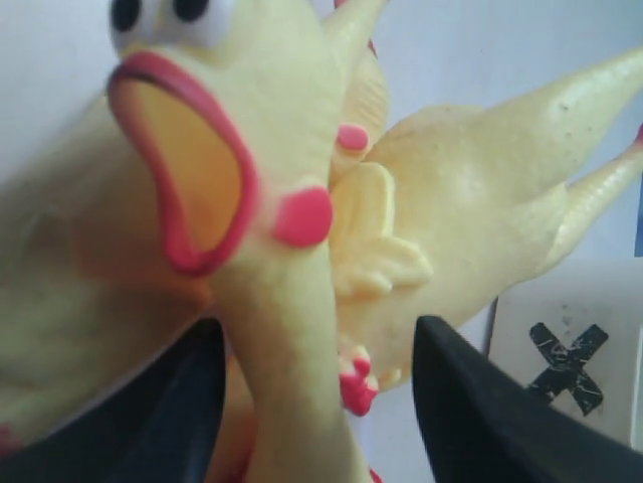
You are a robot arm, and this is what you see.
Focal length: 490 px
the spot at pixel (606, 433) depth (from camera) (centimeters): 26.7
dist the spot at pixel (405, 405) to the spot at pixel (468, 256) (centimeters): 16.0
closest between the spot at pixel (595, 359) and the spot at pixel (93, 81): spot at pixel (93, 81)
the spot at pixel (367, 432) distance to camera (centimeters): 26.9
